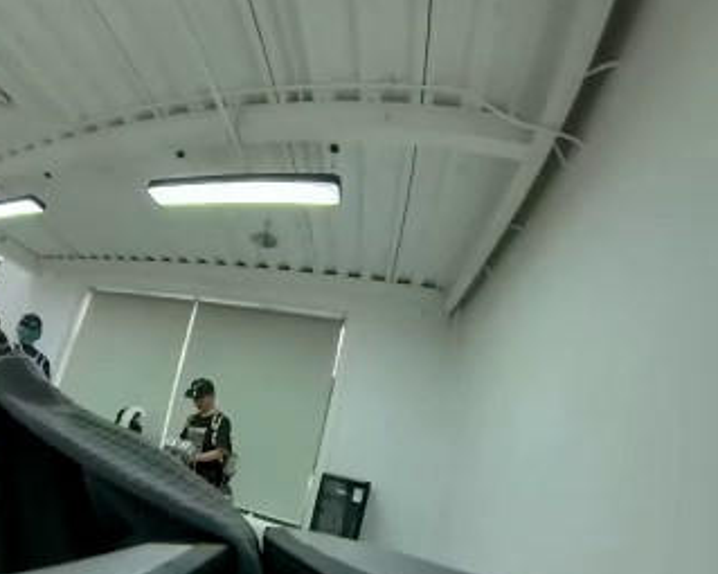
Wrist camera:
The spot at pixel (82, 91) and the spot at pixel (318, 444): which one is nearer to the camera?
spot at pixel (82, 91)
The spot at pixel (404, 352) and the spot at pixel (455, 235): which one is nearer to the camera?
spot at pixel (455, 235)
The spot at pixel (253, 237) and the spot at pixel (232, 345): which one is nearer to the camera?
spot at pixel (253, 237)
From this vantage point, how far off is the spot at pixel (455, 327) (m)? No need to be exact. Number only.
3.2
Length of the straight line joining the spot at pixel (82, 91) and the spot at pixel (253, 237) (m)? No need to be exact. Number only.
1.4
